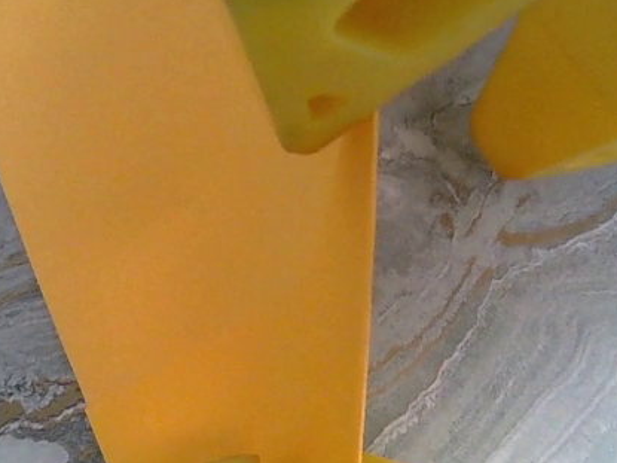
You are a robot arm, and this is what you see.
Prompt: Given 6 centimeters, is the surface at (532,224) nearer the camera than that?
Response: no

